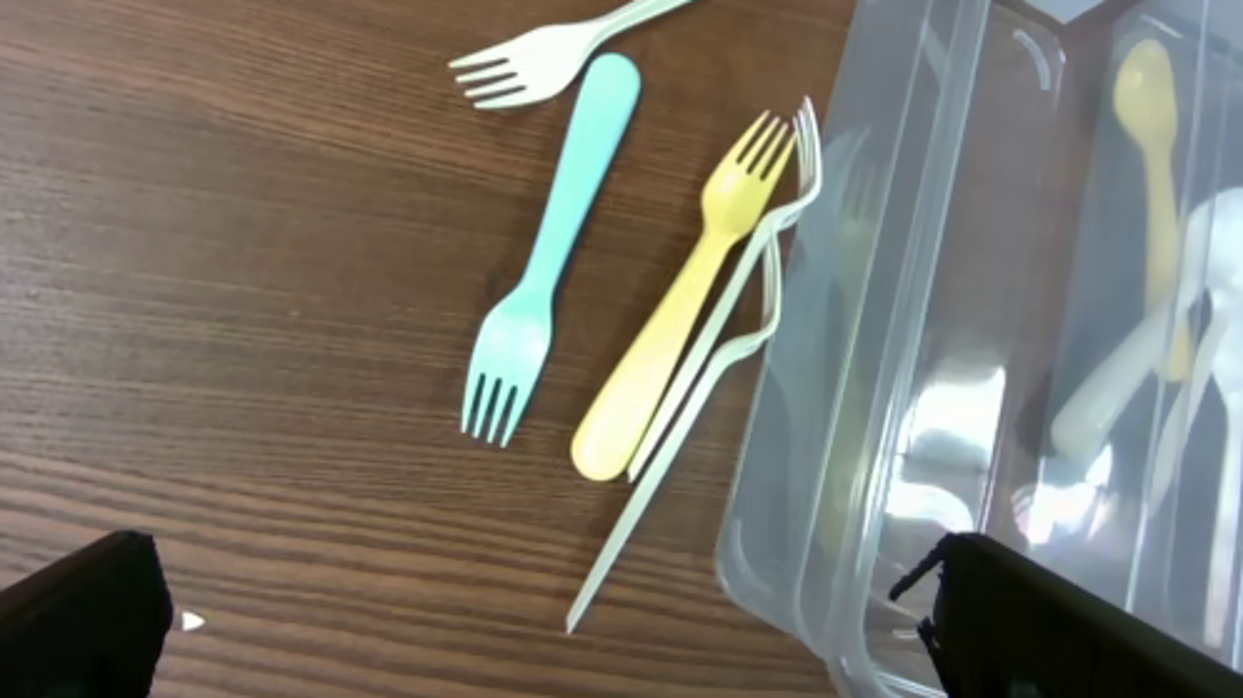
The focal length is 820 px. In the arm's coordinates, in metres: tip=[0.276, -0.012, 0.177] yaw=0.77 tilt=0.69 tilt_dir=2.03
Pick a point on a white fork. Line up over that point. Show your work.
White fork: at (548, 61)
Spot straight below the gripper: (414, 487)
Offset right in the image ≈ 0.045 m
Offset up in the image ≈ 0.160 m
Image right, in the arm's axes = (cos(yaw), sin(yaw)) = (cos(0.77), sin(0.77)) = (0.718, 0.696)
Image up, in the arm's axes = (-sin(yaw), cos(yaw)) = (-0.696, 0.718)
Move = offset right × image right + offset up × image up = 0.045 × (0.718, 0.696) + 0.160 × (-0.696, 0.718) = (-0.079, 0.146) m
Goal = tip + move = (0.276, -0.012) + (-0.079, 0.146) = (0.197, 0.134) m
Distance to move = √((-0.079)² + 0.146²) = 0.166 m
Lined up to begin with (within 0.02 m)? 0.166 ≥ 0.02, so no
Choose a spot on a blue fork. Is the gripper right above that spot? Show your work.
Blue fork: at (553, 243)
Spot straight below the gripper: (414, 487)
Offset right in the image ≈ 0.047 m
Offset up in the image ≈ 0.087 m
Image right, in the arm's axes = (cos(yaw), sin(yaw)) = (cos(0.77), sin(0.77)) = (0.718, 0.696)
Image up, in the arm's axes = (-sin(yaw), cos(yaw)) = (-0.696, 0.718)
Move = offset right × image right + offset up × image up = 0.047 × (0.718, 0.696) + 0.087 × (-0.696, 0.718) = (-0.027, 0.095) m
Goal = tip + move = (0.276, -0.012) + (-0.027, 0.095) = (0.249, 0.083) m
Distance to move = √((-0.027)² + 0.095²) = 0.099 m
Lined up (within 0.02 m)? 0.099 ≥ 0.02, so no
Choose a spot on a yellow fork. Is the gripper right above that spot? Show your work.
Yellow fork: at (684, 296)
Spot straight below the gripper: (414, 487)
Offset right in the image ≈ 0.097 m
Offset up in the image ≈ 0.070 m
Image right, in the arm's axes = (cos(yaw), sin(yaw)) = (cos(0.77), sin(0.77)) = (0.718, 0.696)
Image up, in the arm's axes = (-sin(yaw), cos(yaw)) = (-0.696, 0.718)
Move = offset right × image right + offset up × image up = 0.097 × (0.718, 0.696) + 0.070 × (-0.696, 0.718) = (0.021, 0.118) m
Goal = tip + move = (0.276, -0.012) + (0.021, 0.118) = (0.297, 0.106) m
Distance to move = √(0.021² + 0.118²) = 0.120 m
Lined up (within 0.02 m)? 0.120 ≥ 0.02, so no
